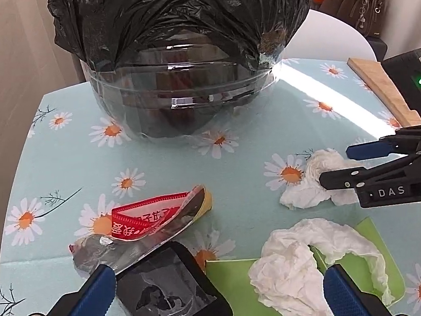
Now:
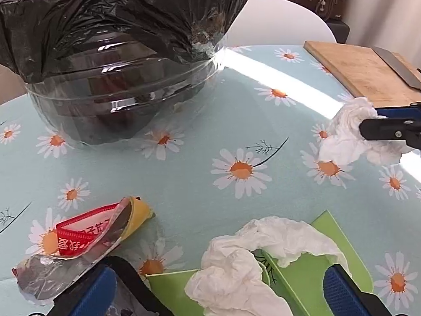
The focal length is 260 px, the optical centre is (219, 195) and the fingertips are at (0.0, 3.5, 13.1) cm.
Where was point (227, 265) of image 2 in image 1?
[288, 254]
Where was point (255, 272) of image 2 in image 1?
[311, 262]
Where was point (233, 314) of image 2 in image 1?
[286, 301]
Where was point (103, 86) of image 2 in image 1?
[170, 82]
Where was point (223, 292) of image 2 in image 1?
[285, 276]
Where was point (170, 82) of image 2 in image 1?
[232, 87]
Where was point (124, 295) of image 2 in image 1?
[183, 278]
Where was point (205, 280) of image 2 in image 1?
[269, 265]
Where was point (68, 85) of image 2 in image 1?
[136, 77]
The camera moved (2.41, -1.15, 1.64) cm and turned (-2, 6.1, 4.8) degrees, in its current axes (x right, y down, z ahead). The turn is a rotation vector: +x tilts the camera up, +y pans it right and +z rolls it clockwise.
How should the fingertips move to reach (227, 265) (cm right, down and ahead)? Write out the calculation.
In image 1: (288, 254)
Lens distortion: too large to triangulate
Depth ≈ 14.0 cm
Right of the camera = (x - centre x) · depth / focal length = (227 - 219) · 14.0 / 260 = 0.4 cm
Down from the camera = (y - centre y) · depth / focal length = (265 - 195) · 14.0 / 260 = 3.8 cm
From the fingertips = (right, down, depth) - fingertips = (0.4, 3.8, 14.0) - (0.0, 3.5, 13.1) = (0.4, 0.3, 0.9) cm
Is that point where the fingertips would close? maybe
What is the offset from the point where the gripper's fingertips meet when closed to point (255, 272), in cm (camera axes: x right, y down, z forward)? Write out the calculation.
In image 1: (311, 262)
Lens distortion: too large to triangulate
Depth ≈ 14.0 cm
Right of the camera ≈ 2.0 cm
Down from the camera ≈ 4.4 cm
From the fingertips = (right, down, depth) - fingertips = (2.0, 4.4, 14.0) - (0.0, 3.5, 13.1) = (2.0, 0.9, 0.9) cm
Is that point where the fingertips would close? maybe
